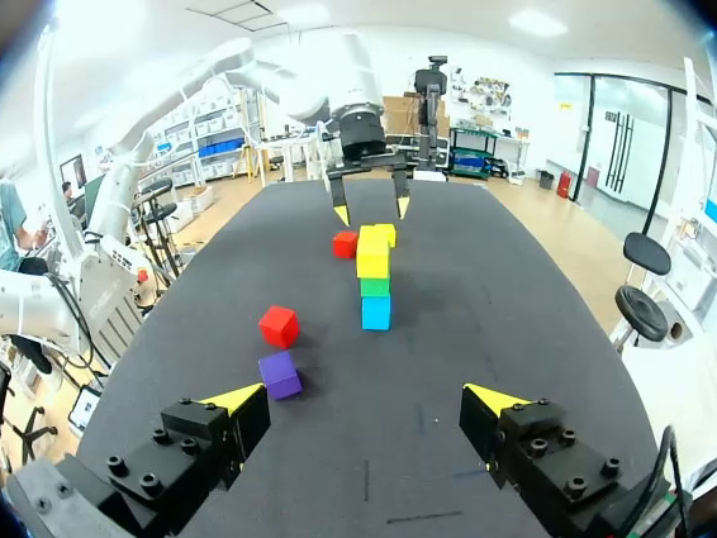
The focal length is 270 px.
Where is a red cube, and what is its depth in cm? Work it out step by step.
Location: (279, 324)
Edges: (266, 312), (295, 341)
Apparent size = √((295 - 266)² + (341 - 312)²) = 41 px
Real size ≈ 4.3 cm
Distance from the camera = focal length × real size / apparent size = 270 × 4.3 / 41 = 28.3 cm
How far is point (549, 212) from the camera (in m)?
2.788
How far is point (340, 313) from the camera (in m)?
0.316
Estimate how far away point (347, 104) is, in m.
0.353
